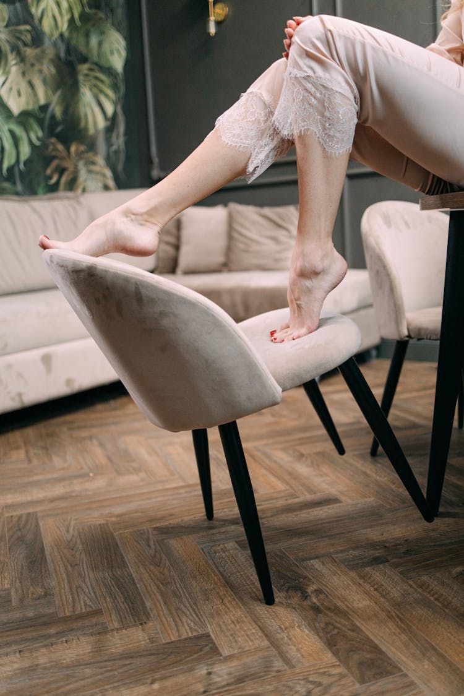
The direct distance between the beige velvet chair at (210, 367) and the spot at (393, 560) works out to 0.5 metres.
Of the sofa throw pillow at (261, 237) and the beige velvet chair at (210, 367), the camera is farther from the sofa throw pillow.
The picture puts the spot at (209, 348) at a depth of 1.6 metres.
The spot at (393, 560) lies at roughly 1.8 metres from the camera.
